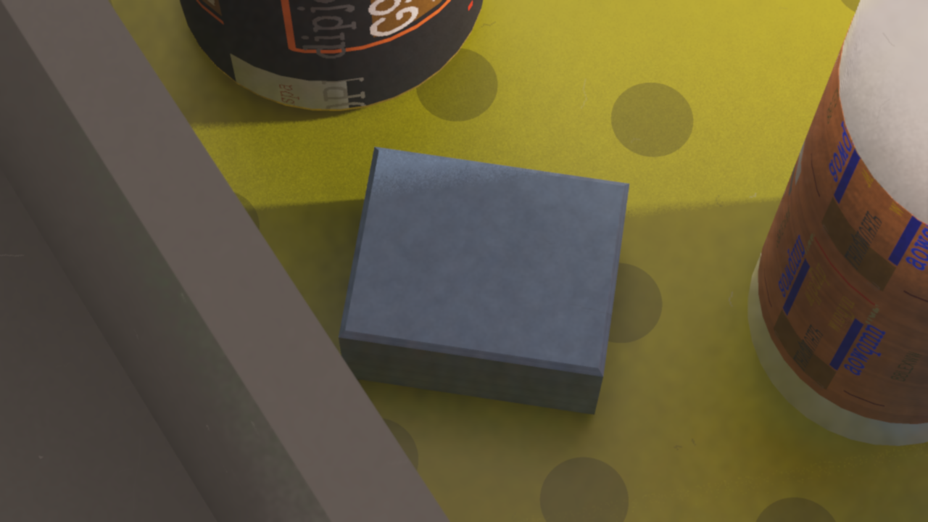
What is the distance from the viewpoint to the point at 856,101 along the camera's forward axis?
300 millimetres

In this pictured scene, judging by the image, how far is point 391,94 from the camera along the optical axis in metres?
0.415

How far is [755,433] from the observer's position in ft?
1.299

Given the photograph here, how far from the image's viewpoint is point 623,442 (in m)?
0.395

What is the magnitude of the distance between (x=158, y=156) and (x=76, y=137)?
0.052 ft

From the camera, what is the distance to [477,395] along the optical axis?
0.396 m

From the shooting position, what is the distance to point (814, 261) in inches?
13.60

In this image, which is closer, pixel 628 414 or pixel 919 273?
pixel 919 273

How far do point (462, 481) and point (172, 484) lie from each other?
2.22 inches

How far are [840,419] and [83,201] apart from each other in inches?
7.89

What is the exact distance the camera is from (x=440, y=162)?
0.388 metres

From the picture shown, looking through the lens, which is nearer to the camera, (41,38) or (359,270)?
(41,38)

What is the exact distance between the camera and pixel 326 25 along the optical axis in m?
0.381

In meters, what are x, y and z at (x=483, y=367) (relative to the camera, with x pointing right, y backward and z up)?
(0.004, -0.380, -0.020)

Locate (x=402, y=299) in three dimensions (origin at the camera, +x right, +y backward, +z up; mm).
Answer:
(-12, -378, -7)

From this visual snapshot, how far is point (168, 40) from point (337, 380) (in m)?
0.270
